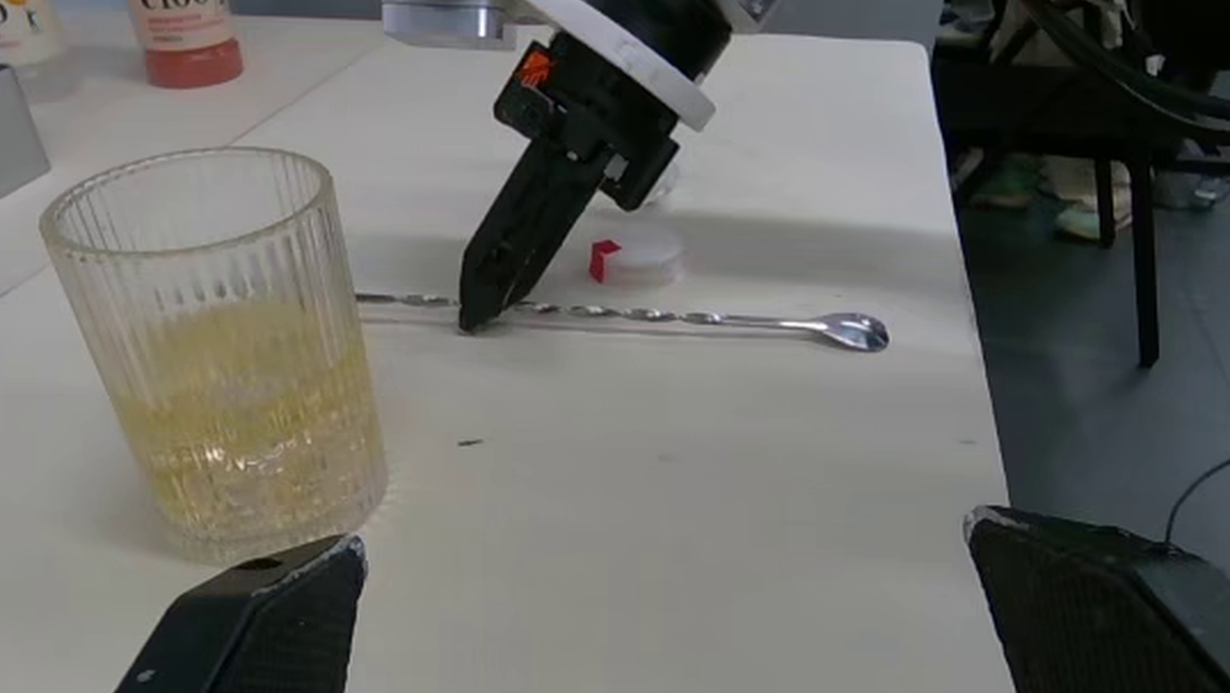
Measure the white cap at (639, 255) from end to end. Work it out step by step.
True size ≈ 3.9 cm
Endpoints: (590, 255), (682, 255)
Apparent size = 682 - 590 = 92 px
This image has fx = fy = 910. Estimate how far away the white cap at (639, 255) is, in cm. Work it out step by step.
Distance = focal length * true size / apparent size = 910 * 3.9 / 92 = 38.6 cm
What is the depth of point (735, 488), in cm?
27.5
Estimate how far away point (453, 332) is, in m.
0.35
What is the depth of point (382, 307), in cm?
36.7
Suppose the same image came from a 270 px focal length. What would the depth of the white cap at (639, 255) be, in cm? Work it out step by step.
Distance = focal length * true size / apparent size = 270 * 3.9 / 92 = 11.4 cm
